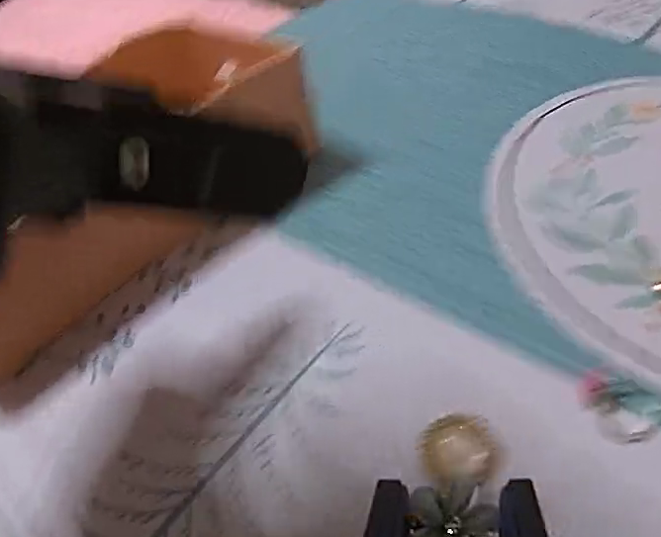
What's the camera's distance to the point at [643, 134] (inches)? approximately 9 inches
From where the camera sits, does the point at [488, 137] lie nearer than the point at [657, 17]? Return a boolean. true
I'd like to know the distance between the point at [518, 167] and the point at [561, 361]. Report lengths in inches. approximately 4 inches
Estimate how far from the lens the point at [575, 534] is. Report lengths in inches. approximately 5 inches
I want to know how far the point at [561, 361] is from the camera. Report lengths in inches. approximately 6 inches
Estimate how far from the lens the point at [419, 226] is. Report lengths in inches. approximately 8 inches
